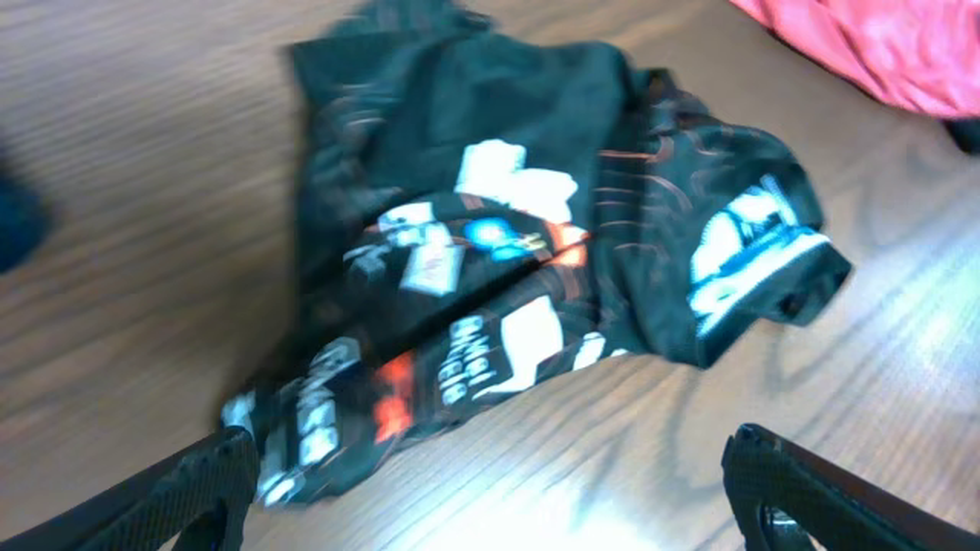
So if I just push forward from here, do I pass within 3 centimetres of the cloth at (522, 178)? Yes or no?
Yes.

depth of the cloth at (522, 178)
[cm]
25

